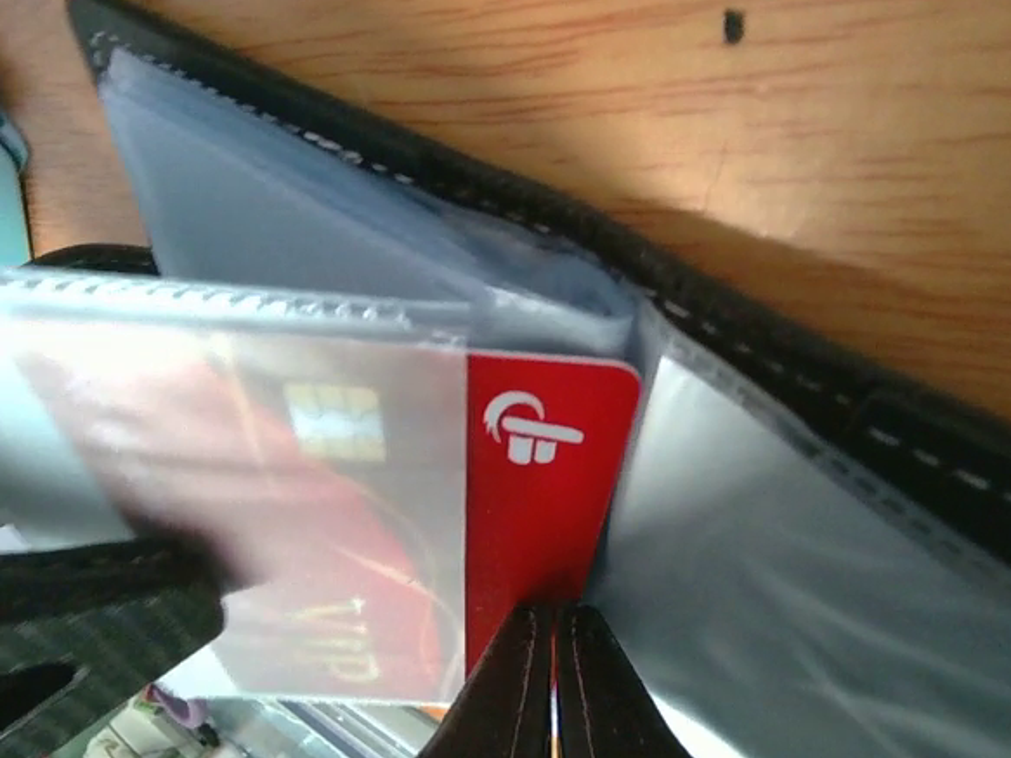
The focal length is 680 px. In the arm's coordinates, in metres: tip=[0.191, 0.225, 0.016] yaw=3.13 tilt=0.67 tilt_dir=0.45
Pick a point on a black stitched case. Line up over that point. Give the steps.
Black stitched case: pixel (784, 599)
Spot straight below the gripper: (583, 604)
Offset right in the image: about 0.026 m
Offset up in the image: about 0.034 m
Image right, in the arm's axes = (cos(yaw), sin(yaw)) = (cos(3.13), sin(3.13)) = (-1.000, 0.012)
Image up, in the arm's axes = (-sin(yaw), cos(yaw)) = (-0.012, -1.000)
Move = offset right * image right + offset up * image up = 0.026 * (-1.000, 0.012) + 0.034 * (-0.012, -1.000) = (-0.026, -0.034) m
New position = tip + move = (0.191, 0.225) + (-0.026, -0.034) = (0.165, 0.191) m
Length of the move = sqrt((-0.026)^2 + (-0.034)^2) = 0.043 m
Already lined up (within 0.02 m)? 0.043 >= 0.02, so no
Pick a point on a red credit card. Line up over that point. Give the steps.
Red credit card: pixel (548, 420)
Spot straight below the gripper: (583, 604)
Offset right in the image: about 0.002 m
Offset up in the image: about 0.047 m
Image right, in the arm's axes = (cos(yaw), sin(yaw)) = (cos(3.13), sin(3.13)) = (-1.000, 0.012)
Image up, in the arm's axes = (-sin(yaw), cos(yaw)) = (-0.012, -1.000)
Move = offset right * image right + offset up * image up = 0.002 * (-1.000, 0.012) + 0.047 * (-0.012, -1.000) = (-0.003, -0.047) m
New position = tip + move = (0.191, 0.225) + (-0.003, -0.047) = (0.188, 0.178) m
Length of the move = sqrt((-0.003)^2 + (-0.047)^2) = 0.047 m
Already lined up (within 0.02 m)? 0.047 >= 0.02, so no
